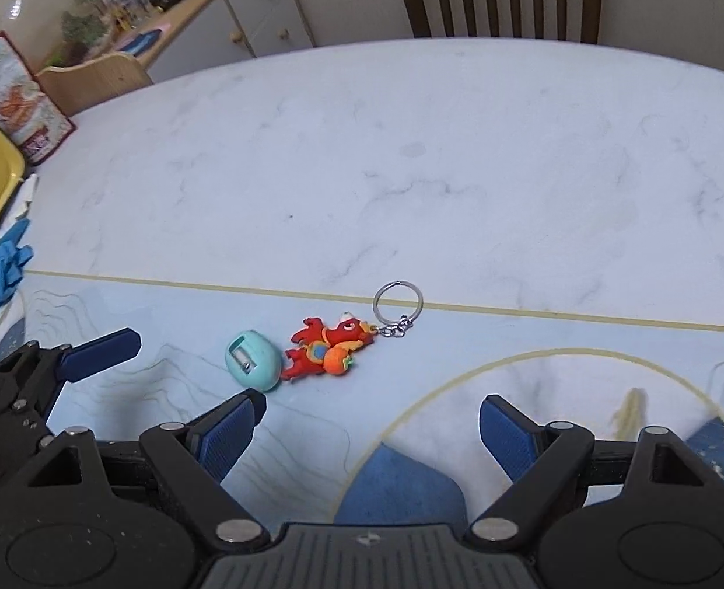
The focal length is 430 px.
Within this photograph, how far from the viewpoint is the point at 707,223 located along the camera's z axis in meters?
0.226

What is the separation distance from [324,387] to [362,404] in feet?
0.082

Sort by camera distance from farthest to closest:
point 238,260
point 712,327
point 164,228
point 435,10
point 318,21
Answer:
point 318,21, point 435,10, point 164,228, point 238,260, point 712,327

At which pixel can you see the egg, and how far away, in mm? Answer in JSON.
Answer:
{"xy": [253, 361], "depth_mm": 245}

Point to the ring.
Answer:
[399, 303]

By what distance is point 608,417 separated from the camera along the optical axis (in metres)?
0.195

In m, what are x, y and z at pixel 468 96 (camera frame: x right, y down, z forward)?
(0.090, -0.169, 0.337)

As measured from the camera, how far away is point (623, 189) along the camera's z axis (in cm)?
25.7

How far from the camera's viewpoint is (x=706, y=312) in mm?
202

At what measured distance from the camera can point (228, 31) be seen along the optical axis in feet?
2.355

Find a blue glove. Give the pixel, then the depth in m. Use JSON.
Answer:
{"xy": [7, 265], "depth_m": 0.386}

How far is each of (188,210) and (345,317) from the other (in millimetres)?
194

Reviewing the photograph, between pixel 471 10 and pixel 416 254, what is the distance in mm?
843

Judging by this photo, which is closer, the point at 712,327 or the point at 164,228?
the point at 712,327

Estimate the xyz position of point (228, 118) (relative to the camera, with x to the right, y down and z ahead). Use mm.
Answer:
(-139, -183, 415)

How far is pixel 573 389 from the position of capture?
0.208 m

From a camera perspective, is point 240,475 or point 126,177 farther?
point 126,177

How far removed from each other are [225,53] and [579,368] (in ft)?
2.657

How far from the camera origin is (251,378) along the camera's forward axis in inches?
9.51

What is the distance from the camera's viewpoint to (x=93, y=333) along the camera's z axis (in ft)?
1.046
